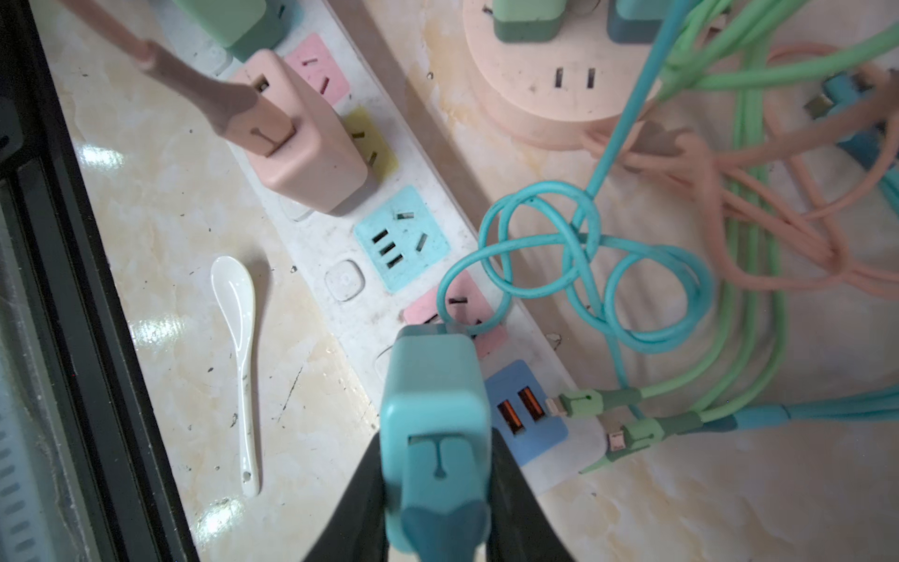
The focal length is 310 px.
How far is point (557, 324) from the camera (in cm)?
15.6
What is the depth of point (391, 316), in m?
0.139
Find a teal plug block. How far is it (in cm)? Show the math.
Location: (435, 406)
Endpoints: (380, 439), (490, 439)
Size in pixels = 490 - 380 = 110 px
Physical size ≈ 2.5 cm
Distance from the camera = focal length × physical size / size in pixels = 310 × 2.5 / 110 = 7.0 cm
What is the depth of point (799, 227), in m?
0.122
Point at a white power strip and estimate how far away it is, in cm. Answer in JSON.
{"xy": [320, 240], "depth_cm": 14.5}
